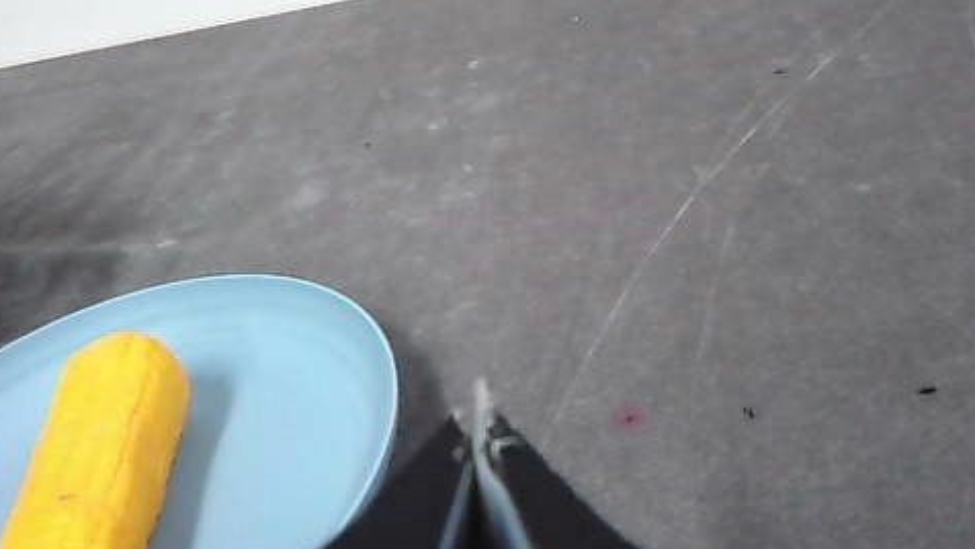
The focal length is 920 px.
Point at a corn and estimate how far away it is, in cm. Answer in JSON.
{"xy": [93, 476], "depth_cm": 27.2}
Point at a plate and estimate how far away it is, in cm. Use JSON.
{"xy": [308, 384], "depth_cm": 34.0}
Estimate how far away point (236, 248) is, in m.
0.449
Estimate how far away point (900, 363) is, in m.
0.289
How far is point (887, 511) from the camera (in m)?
0.246
